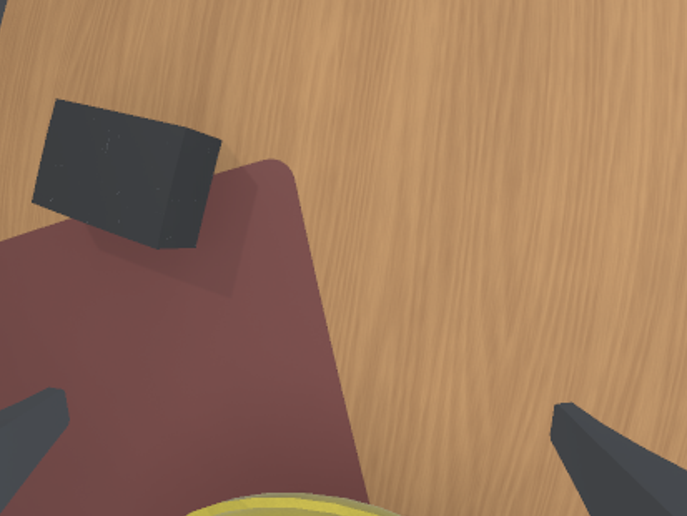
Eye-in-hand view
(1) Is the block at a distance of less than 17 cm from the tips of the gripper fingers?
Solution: yes
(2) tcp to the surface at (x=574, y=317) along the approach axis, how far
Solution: 3.9 cm from the fingertips.
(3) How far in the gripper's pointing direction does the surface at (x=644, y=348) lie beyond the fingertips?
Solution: Roughly 3.2 cm.
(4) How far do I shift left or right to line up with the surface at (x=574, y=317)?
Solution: Just about 7.4 cm right.
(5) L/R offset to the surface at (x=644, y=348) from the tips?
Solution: Approximately 9.6 cm right.
